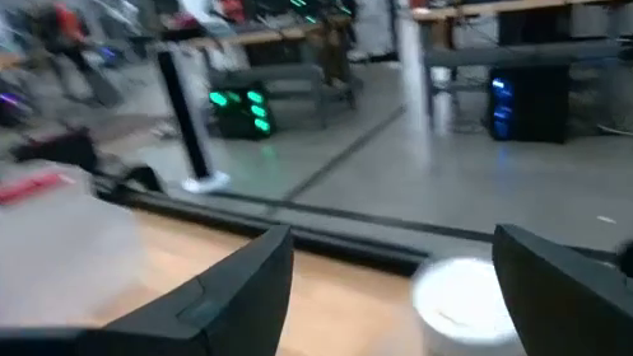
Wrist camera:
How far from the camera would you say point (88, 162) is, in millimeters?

4065mm.

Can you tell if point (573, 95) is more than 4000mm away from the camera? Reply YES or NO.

NO.

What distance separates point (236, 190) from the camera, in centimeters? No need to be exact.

302cm.

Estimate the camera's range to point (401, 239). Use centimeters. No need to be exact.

205cm.

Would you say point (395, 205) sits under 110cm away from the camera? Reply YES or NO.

NO.

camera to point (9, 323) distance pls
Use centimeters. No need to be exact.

34cm.

